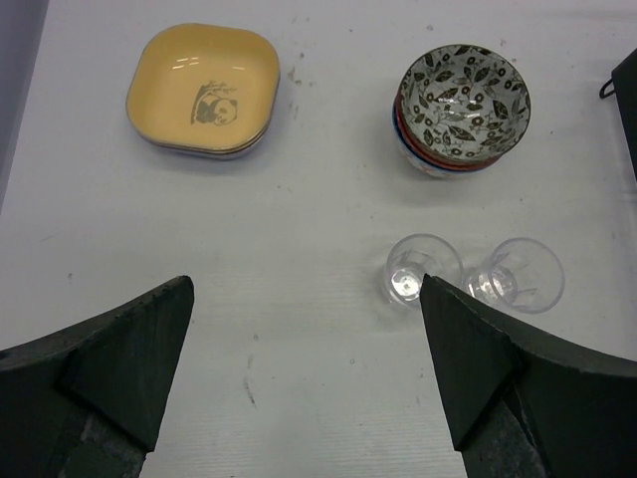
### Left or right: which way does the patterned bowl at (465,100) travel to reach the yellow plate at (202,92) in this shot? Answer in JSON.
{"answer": "left"}

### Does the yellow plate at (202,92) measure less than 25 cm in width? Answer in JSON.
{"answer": true}

